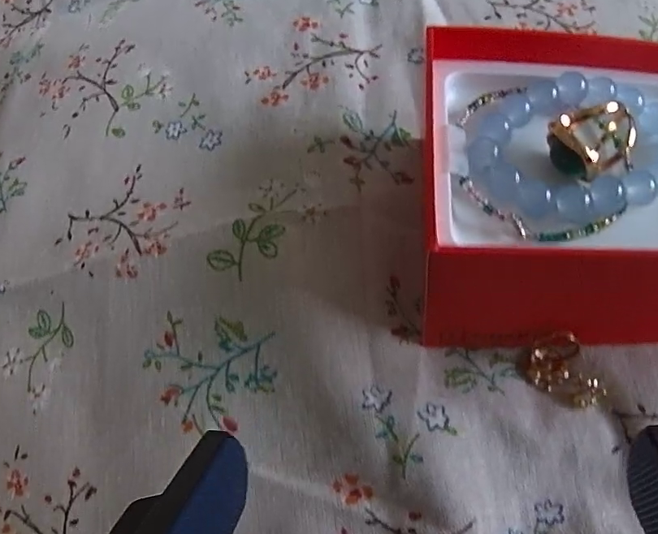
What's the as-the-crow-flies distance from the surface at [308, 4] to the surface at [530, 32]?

Looks like 5.0 in.

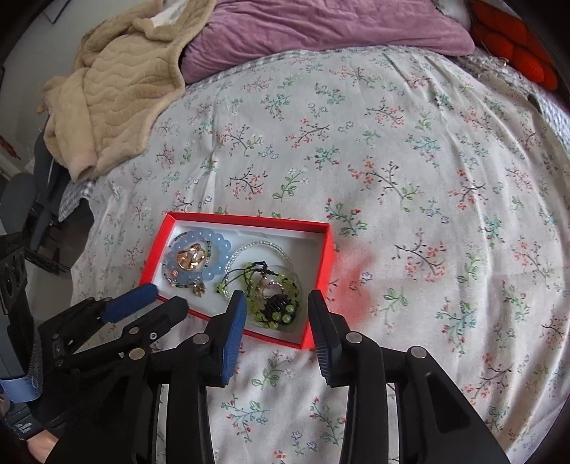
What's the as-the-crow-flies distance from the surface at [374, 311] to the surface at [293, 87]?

Looks like 12.9 in.

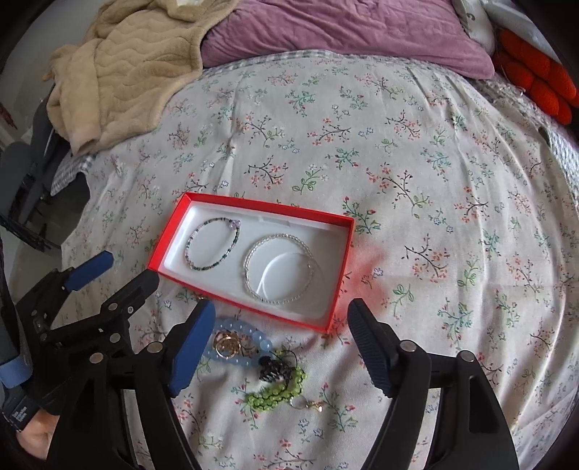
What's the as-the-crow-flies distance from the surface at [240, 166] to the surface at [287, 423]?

Looks like 12.4 in.

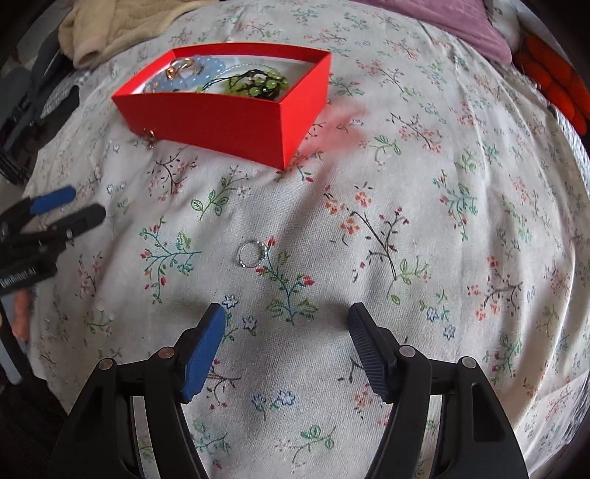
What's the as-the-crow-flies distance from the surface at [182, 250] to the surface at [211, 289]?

Looks like 1.3 in.

